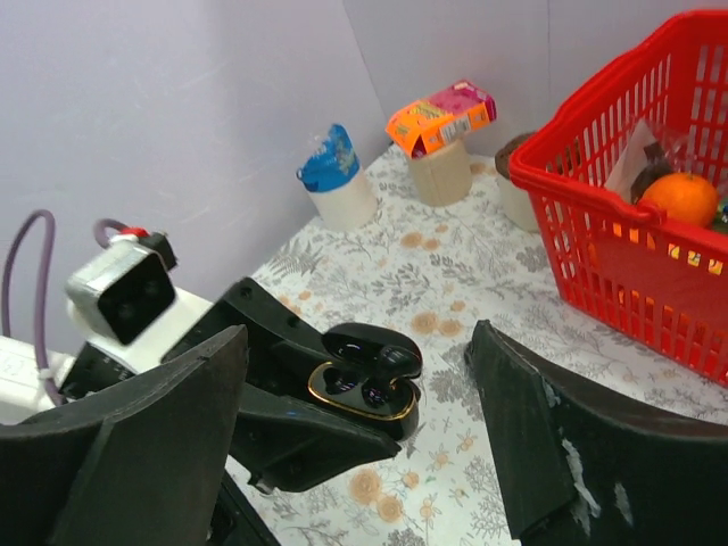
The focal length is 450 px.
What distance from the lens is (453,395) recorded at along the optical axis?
0.569 m

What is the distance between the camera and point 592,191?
38.1 cm

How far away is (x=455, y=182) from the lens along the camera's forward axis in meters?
0.788

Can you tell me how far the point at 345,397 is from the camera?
8.15 inches

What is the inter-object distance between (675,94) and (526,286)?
0.301 metres

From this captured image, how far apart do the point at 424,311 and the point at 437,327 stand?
37 millimetres

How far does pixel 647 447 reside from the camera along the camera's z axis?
0.057 metres

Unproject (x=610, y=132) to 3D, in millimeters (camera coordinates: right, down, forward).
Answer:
(288, -170, 519)

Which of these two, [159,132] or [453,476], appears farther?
[159,132]

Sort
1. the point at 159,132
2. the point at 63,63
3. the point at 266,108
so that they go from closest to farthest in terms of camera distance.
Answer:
the point at 63,63 < the point at 159,132 < the point at 266,108

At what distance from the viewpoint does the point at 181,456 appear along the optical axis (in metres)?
0.095

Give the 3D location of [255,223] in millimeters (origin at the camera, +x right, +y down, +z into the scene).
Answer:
(-221, -111, 908)

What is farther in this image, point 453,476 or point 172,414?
point 453,476

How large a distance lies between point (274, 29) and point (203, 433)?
2.783ft

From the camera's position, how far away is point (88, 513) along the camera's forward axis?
0.215 ft

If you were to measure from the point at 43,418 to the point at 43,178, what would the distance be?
0.721m

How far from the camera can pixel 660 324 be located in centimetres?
45.8
